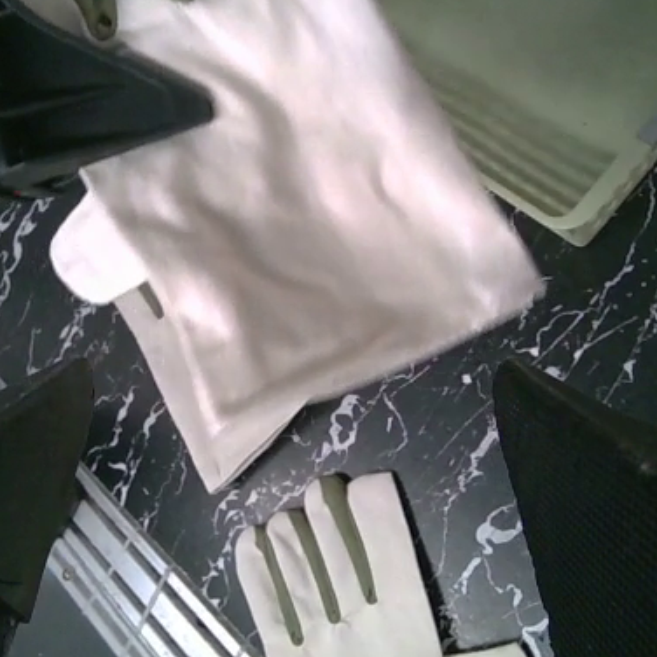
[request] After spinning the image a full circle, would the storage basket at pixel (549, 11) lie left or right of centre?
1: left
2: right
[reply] 2
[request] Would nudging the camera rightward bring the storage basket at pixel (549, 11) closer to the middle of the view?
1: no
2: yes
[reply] 2
